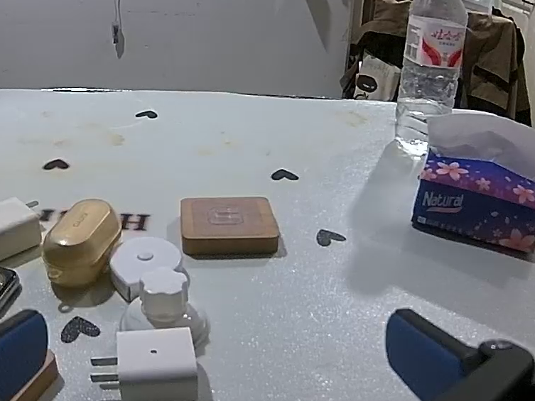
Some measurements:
I'm trying to figure out which is smaller in real life, the white adapter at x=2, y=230 or the blue tissue box at x=484, y=201. Which is it?
The white adapter

Is the brown block at x=215, y=223 narrow enough to fit between gripper fingers that open to 5 cm? Return a boolean.
False

Toward which side of the frame must the brown block at x=215, y=223 be moved to get to the white adapter? Say left or right.
Left

Taking the blue tissue box at x=484, y=201 as reference, does the brown block at x=215, y=223 lie to the right or left of it in the picture?
Left

